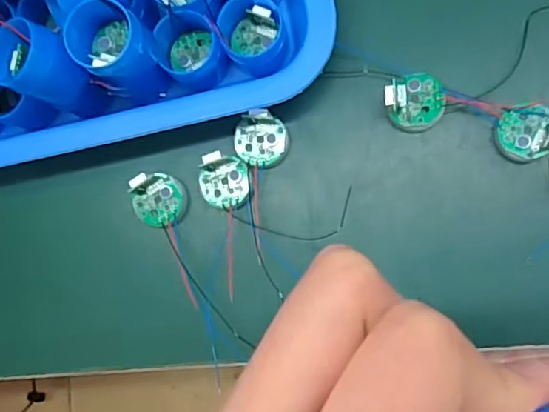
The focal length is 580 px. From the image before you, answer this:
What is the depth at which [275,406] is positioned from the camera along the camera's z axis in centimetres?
10.4

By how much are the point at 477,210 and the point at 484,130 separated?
0.037 meters

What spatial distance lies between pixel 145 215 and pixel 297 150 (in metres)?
0.080

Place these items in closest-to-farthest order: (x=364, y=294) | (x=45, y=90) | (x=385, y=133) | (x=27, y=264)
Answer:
(x=364, y=294) < (x=45, y=90) < (x=385, y=133) < (x=27, y=264)

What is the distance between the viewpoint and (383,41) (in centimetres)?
27.1

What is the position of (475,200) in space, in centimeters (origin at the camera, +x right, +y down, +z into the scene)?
(9.0, -0.2, 26.1)

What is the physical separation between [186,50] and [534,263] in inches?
7.33

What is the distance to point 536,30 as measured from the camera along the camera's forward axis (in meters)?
0.261

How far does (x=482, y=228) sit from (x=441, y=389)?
17.9cm

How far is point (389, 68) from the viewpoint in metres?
0.270

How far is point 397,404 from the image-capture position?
0.302 feet

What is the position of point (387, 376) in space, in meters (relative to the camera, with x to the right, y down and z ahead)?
(0.018, 0.027, 0.093)

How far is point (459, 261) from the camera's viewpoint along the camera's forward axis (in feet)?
0.842

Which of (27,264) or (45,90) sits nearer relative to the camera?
(45,90)

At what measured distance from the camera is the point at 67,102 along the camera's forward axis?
0.259 metres

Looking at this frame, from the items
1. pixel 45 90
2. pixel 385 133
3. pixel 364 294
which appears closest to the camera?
pixel 364 294

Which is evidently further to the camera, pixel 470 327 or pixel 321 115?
pixel 321 115

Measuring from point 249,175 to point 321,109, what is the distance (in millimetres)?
47

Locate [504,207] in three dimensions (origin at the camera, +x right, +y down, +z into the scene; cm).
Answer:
(10.3, 0.1, 25.9)

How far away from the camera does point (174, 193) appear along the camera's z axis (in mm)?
279

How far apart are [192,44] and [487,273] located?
0.564ft

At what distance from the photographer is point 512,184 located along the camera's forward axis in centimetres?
26.0

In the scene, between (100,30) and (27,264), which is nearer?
(100,30)
